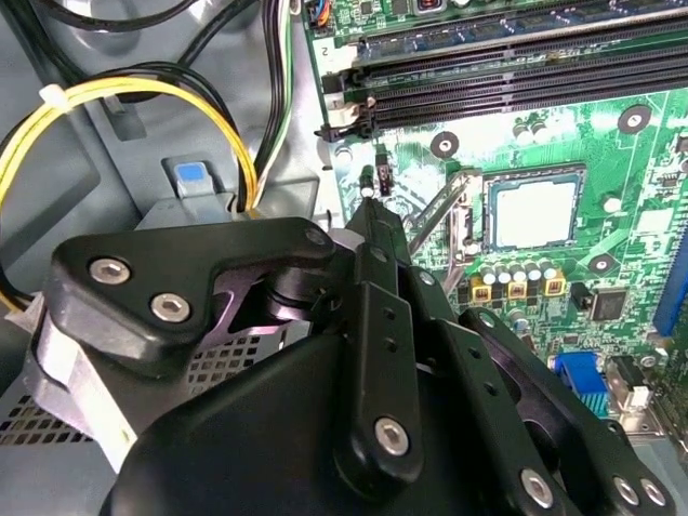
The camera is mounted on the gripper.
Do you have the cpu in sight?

yes

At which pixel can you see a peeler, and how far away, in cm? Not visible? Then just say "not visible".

not visible

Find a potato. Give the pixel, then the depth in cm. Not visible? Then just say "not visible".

not visible

